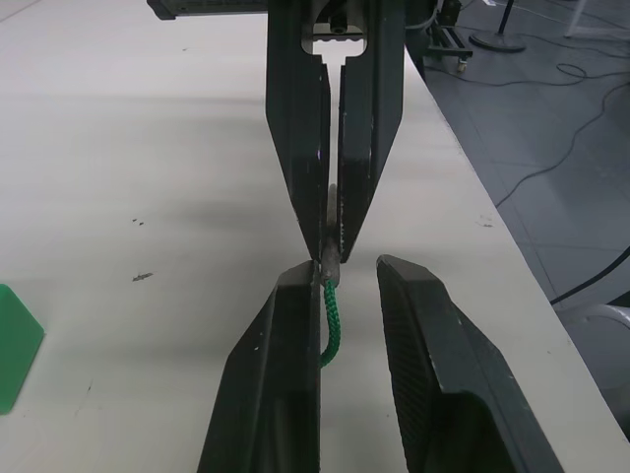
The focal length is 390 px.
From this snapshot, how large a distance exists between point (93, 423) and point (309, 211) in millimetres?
93

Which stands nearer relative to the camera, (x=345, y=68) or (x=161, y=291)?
(x=345, y=68)

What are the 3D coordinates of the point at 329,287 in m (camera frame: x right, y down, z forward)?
(0.003, 0.013, 0.101)

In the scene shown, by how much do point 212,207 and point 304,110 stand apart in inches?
4.27

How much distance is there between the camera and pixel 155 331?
0.458ft

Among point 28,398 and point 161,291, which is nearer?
point 28,398

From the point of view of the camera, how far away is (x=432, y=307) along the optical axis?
0.233ft

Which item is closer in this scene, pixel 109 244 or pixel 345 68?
pixel 345 68

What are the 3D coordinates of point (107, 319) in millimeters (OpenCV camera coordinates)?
(-77, 31, 142)

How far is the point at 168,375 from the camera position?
0.420 feet

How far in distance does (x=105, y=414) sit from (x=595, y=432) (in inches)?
6.04

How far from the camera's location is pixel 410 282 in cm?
7.7

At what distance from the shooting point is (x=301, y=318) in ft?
0.231

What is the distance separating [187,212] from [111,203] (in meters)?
0.038

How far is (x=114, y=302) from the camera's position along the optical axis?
0.148 m

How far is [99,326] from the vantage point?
0.140 m

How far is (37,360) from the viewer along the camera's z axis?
0.428 feet

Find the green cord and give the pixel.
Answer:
(334, 317)
